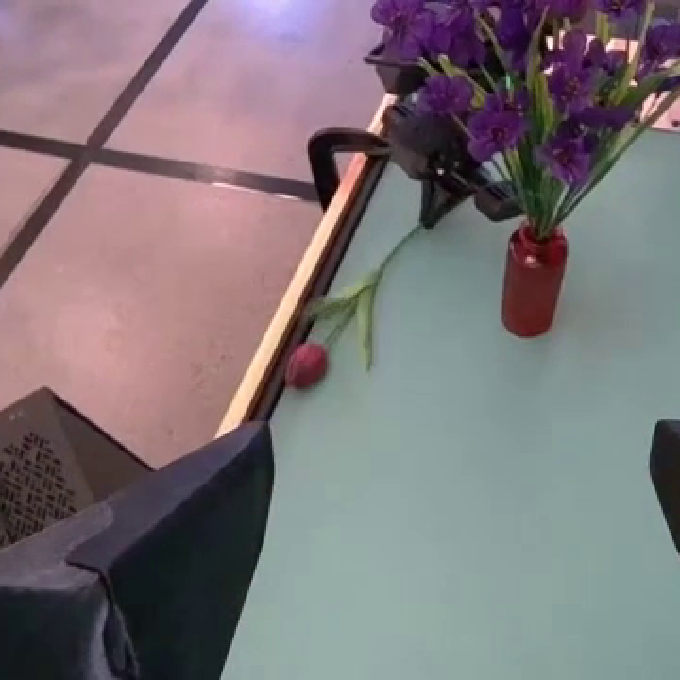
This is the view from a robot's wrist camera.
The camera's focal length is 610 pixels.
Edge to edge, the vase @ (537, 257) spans 5.1 cm.
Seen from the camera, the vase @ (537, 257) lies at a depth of 51.5 cm.
